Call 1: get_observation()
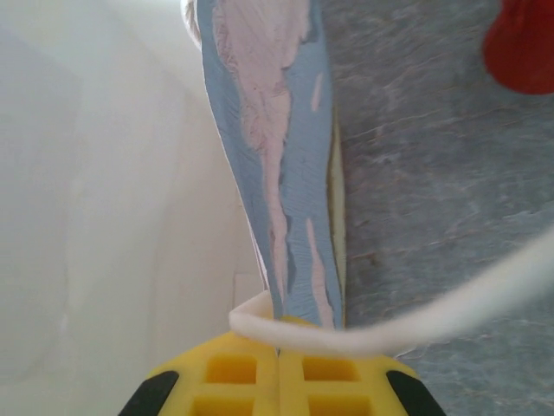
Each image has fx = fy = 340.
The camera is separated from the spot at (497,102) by 0.31 meters.
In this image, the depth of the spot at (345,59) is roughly 0.36 meters.
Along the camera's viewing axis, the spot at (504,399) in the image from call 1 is 0.28 meters out.
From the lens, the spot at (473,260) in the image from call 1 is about 0.30 meters away.
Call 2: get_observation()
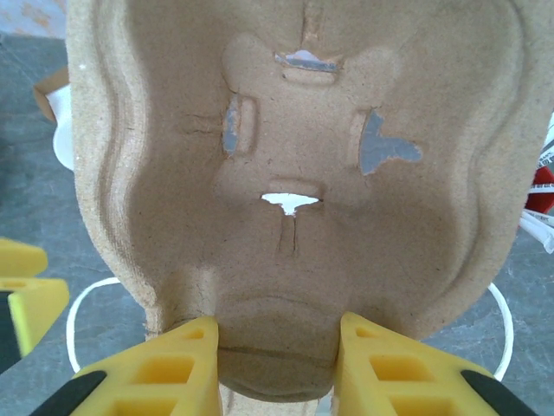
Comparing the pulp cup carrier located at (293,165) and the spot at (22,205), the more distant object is the spot at (22,205).
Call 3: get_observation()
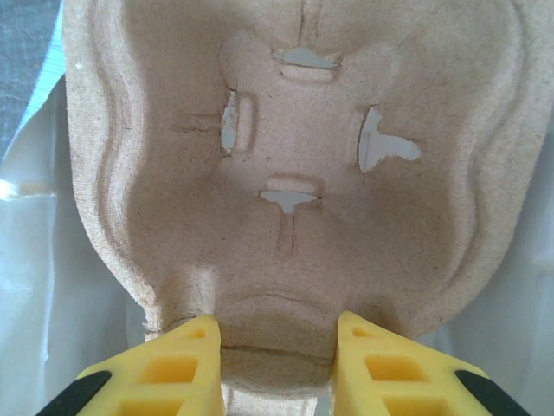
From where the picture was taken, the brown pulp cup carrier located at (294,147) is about 0.12 meters away.
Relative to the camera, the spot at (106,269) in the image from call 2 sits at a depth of 0.50 meters.
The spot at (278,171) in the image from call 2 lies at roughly 0.12 meters from the camera.
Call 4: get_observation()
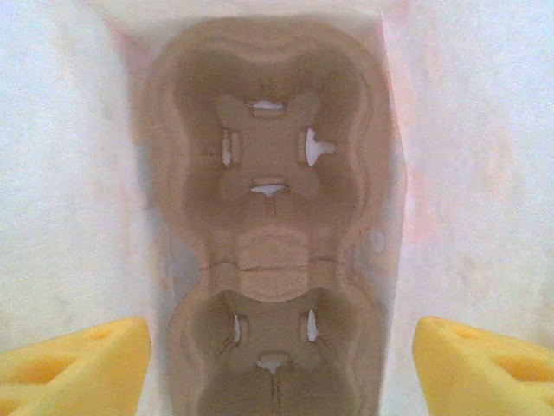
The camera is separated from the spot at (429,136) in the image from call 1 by 0.33 meters.
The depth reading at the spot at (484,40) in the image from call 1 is 0.32 meters.
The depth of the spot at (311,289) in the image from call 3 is 0.09 meters.
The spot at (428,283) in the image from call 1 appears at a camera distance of 0.31 meters.
